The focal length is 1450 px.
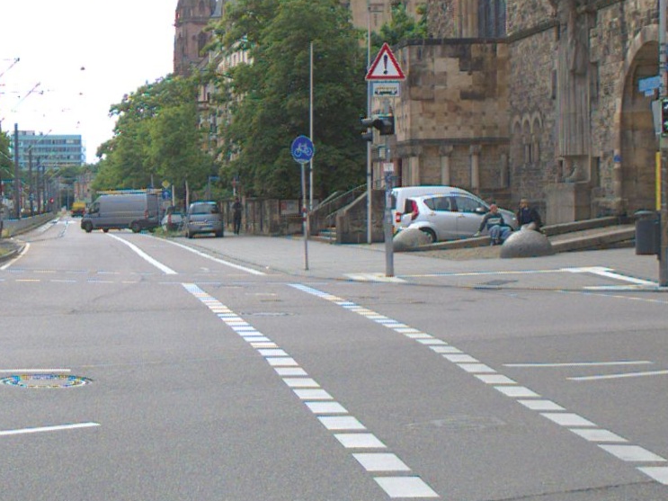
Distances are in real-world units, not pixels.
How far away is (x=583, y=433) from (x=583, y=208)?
118 ft

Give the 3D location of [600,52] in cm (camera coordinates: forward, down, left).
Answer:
(4430, -560, -780)

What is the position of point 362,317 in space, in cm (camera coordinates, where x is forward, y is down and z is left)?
(1868, 80, -35)

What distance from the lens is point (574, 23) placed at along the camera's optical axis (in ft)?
149

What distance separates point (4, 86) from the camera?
226 ft

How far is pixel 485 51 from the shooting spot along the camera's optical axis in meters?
52.8

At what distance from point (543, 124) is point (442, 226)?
6880 mm

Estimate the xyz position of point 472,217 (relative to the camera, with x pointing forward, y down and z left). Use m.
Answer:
(44.67, -0.97, -4.11)

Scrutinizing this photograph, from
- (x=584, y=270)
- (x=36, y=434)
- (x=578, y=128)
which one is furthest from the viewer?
(x=578, y=128)

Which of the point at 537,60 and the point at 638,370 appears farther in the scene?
the point at 537,60

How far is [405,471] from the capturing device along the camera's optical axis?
321 inches

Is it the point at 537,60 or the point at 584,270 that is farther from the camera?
the point at 537,60

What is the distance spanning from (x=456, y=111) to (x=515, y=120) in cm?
208

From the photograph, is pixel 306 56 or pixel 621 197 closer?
pixel 621 197

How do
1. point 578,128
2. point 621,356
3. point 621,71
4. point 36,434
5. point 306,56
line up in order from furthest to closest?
point 306,56 > point 578,128 > point 621,71 > point 621,356 > point 36,434

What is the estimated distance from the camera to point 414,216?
146ft

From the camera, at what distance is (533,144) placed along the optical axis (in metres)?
51.7

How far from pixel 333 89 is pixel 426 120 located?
13447mm

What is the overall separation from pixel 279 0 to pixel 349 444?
62.5m

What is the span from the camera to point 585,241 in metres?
36.8

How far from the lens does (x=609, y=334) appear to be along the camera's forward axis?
16.0 m

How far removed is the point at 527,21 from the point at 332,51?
16.9 m

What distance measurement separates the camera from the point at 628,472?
8.26 metres
